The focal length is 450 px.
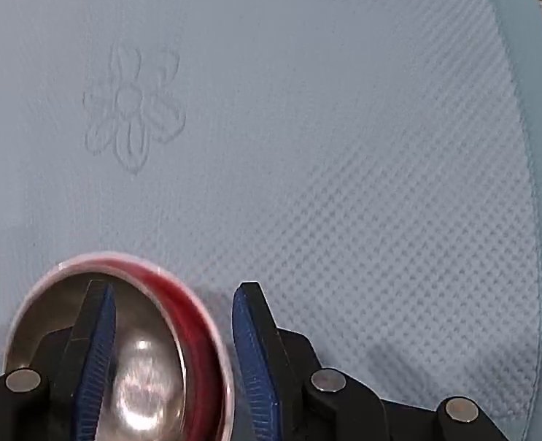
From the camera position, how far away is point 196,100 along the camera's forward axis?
11.67 inches

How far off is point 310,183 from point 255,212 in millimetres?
37

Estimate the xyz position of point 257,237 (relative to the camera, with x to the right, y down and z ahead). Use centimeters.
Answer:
(-0.8, 1.0, 26.3)

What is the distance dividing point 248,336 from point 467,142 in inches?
7.70

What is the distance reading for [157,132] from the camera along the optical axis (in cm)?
29.9

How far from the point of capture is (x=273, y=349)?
91 millimetres

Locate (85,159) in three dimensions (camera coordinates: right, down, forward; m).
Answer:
(-0.137, -0.045, 0.311)

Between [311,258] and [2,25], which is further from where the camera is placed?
[2,25]

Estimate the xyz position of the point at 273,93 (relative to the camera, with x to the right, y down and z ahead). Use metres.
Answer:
(0.003, -0.080, 0.281)

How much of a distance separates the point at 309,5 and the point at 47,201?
0.24 metres

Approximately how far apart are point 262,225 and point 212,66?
4.76 inches

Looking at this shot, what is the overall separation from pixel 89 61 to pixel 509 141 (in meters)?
0.32

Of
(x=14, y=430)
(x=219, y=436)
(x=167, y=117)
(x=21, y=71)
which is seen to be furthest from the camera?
(x=21, y=71)

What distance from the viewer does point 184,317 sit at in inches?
7.12

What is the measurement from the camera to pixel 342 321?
237 millimetres

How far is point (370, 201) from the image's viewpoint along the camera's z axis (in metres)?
0.25

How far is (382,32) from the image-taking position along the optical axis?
0.27 metres

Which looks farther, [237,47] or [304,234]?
[237,47]

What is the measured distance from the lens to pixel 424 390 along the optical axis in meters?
0.22

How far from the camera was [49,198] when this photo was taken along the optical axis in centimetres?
31.3

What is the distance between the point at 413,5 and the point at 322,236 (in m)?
0.17

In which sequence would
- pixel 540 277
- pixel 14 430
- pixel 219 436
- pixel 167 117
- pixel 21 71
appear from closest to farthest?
pixel 14 430 → pixel 219 436 → pixel 540 277 → pixel 167 117 → pixel 21 71

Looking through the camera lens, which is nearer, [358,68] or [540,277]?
[540,277]
